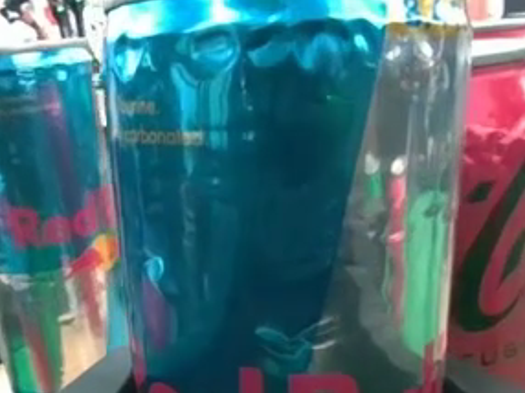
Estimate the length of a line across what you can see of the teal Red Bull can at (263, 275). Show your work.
True size ≈ 4.4 cm
Endpoints: (120, 275), (448, 275)
Size in the image = 448 - 120 = 328 px
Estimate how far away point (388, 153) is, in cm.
6.8
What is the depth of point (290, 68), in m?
0.063
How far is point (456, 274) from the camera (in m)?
0.117
